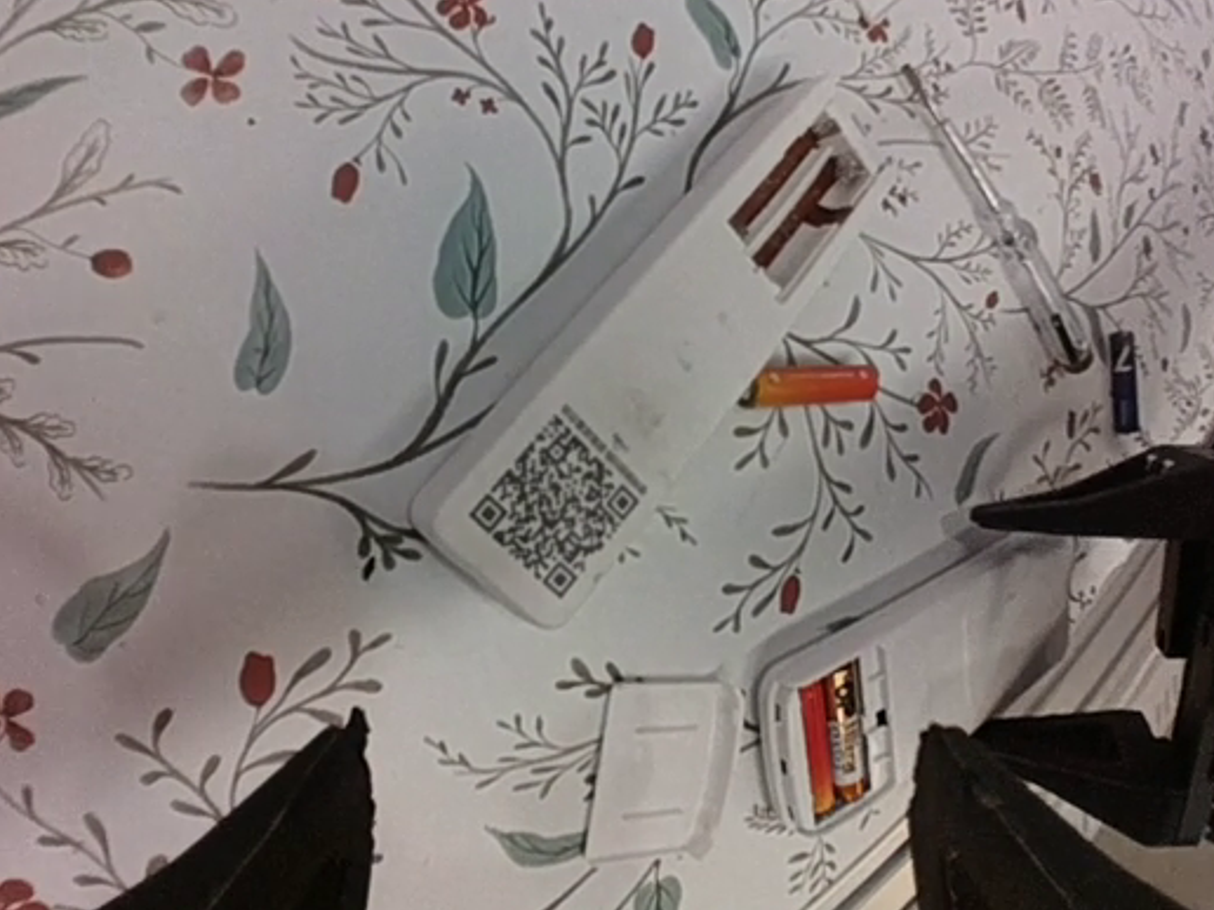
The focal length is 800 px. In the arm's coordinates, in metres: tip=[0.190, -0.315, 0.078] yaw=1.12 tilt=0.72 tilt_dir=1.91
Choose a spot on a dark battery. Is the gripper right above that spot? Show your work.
Dark battery: at (1121, 344)
Going straight down, the gripper lands at: (453, 631)
Offset right in the image ≈ 0.276 m
Offset up in the image ≈ 0.069 m
Image right, in the arm's axes = (cos(yaw), sin(yaw)) = (cos(1.12), sin(1.12)) = (0.436, 0.900)
Image up, in the arm's axes = (-sin(yaw), cos(yaw)) = (-0.900, 0.436)
Move = offset right × image right + offset up × image up = 0.276 × (0.436, 0.900) + 0.069 × (-0.900, 0.436) = (0.058, 0.278) m
New position = tip + move = (0.190, -0.315) + (0.058, 0.278) = (0.248, -0.037) m
Distance to move = √(0.058² + 0.278²) = 0.284 m
Lined up (within 0.02 m)? 0.284 ≥ 0.02, so no
